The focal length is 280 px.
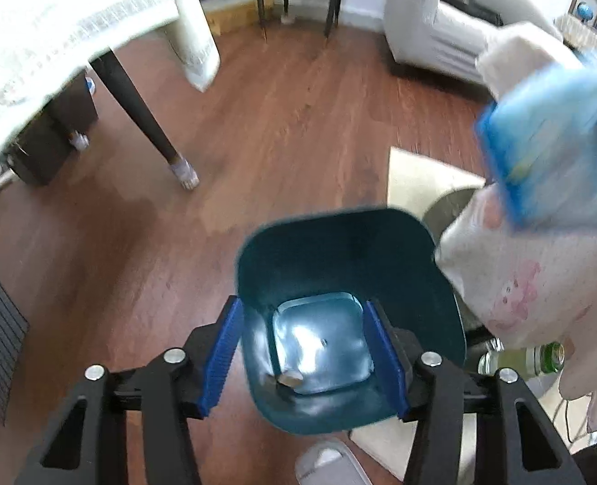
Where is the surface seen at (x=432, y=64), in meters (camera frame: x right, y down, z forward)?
(0.516, -0.680, 0.823)

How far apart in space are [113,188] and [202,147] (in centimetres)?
28.8

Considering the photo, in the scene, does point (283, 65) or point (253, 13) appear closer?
point (283, 65)

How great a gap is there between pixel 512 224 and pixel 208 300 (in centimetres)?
52.6

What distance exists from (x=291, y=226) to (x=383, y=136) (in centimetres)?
62.4

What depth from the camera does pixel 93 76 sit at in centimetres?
99.0

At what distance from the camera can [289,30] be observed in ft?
3.81

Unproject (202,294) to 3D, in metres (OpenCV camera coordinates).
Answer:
(-0.197, 0.108, 0.546)

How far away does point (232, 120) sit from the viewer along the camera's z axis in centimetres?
78.5

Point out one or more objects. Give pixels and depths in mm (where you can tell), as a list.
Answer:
- green bottle [525, 358]
- pink-patterned cloth [575, 295]
- teal bin [348, 258]: 424 mm
- slipper [339, 477]
- brown cardboard tape ring [289, 380]

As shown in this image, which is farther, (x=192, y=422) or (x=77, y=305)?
(x=77, y=305)

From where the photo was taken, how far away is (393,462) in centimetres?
37.7

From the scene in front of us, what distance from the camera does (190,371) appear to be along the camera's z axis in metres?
0.07

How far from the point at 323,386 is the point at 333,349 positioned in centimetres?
7.4

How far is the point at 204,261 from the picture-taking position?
1.896 feet

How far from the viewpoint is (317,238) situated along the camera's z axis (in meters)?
0.35

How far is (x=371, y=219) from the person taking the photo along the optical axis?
32.7 centimetres

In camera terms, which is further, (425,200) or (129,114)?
(425,200)
